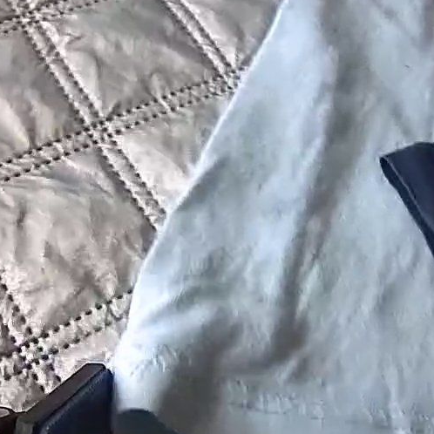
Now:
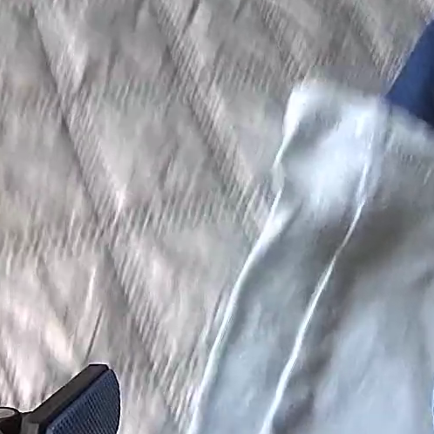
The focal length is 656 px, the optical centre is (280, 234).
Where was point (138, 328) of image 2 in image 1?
out of view
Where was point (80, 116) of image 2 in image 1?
out of view
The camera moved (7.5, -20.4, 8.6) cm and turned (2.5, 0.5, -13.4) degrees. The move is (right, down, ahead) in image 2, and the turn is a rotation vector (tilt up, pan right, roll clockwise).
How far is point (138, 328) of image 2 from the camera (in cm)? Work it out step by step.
Same point in image 1: out of view, so can't triangulate
Depth by eye ≈ 20.3 cm
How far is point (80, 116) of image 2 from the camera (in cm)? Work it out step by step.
Same point in image 1: out of view, so can't triangulate
Depth by eye ≈ 22.1 cm
